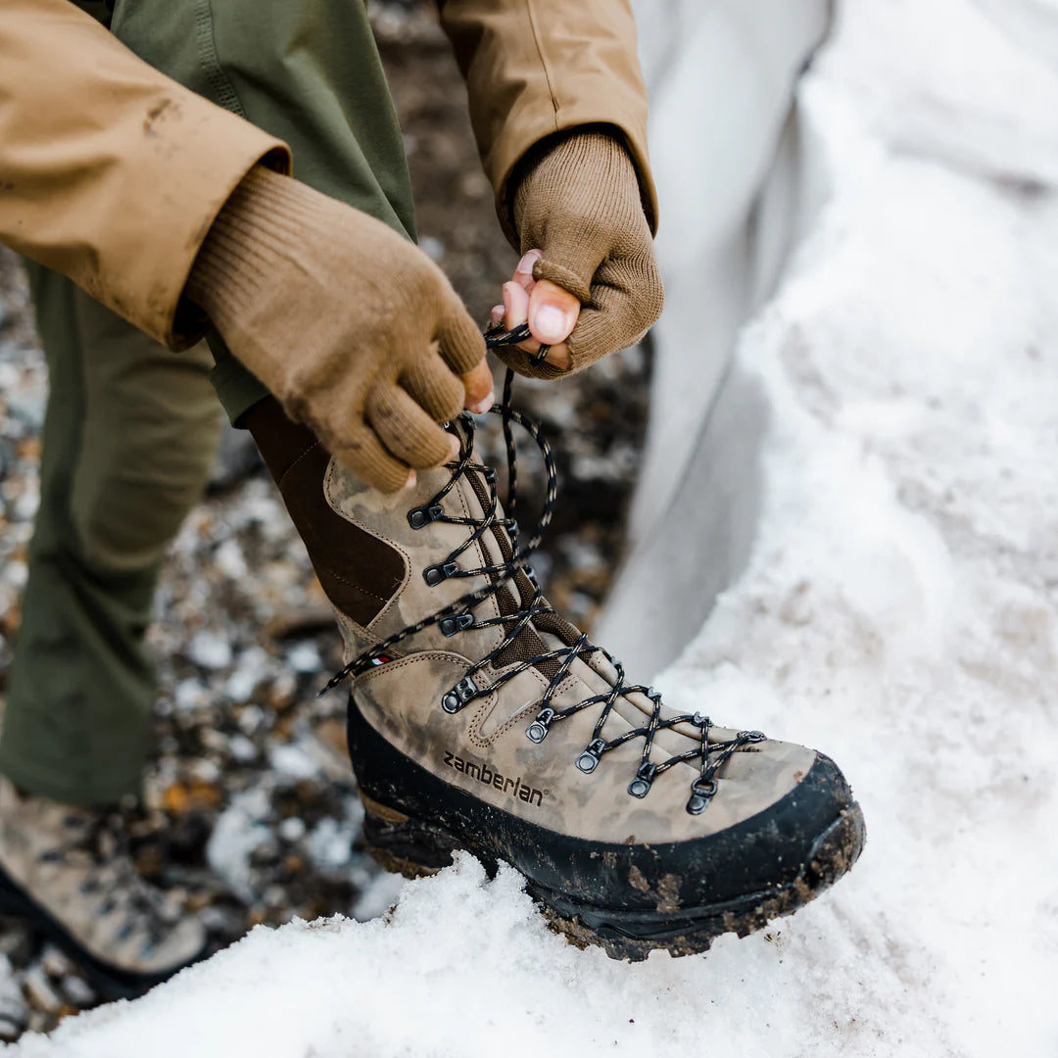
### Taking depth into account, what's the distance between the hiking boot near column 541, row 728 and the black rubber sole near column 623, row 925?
About 11.4 centimeters.

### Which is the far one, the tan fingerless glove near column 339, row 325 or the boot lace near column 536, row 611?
The boot lace.

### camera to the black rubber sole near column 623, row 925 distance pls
About 72.2 centimeters.

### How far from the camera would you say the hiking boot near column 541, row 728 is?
About 74.8 centimeters.

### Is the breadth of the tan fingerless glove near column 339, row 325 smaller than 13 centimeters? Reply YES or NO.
YES.

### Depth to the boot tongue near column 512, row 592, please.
About 78.2 centimeters.

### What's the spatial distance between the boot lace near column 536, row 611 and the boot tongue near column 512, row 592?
About 1.8 centimeters.

